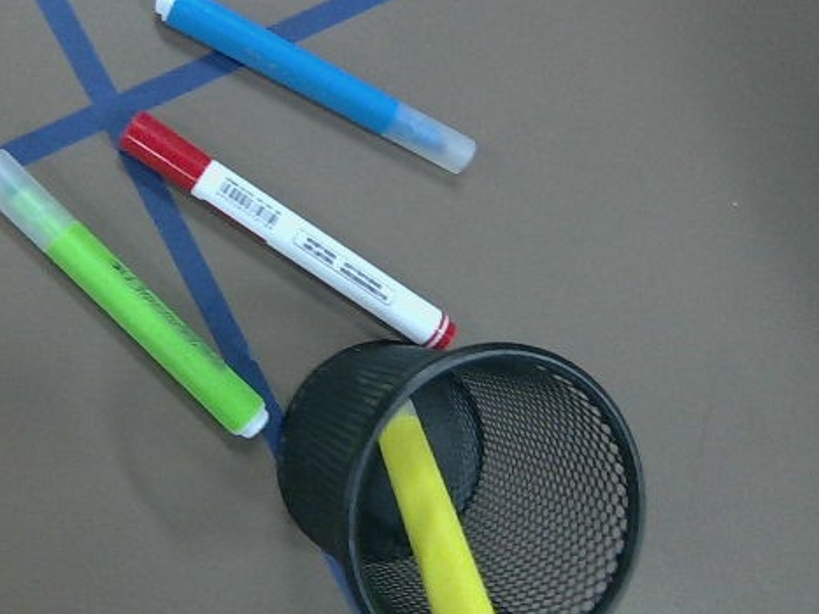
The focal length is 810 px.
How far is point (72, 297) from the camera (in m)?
0.285
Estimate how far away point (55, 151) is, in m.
0.288
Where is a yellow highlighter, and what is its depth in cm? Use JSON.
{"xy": [462, 607], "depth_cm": 21.5}
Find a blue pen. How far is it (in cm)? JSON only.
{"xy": [185, 7], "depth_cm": 29.3}
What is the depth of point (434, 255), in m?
0.323
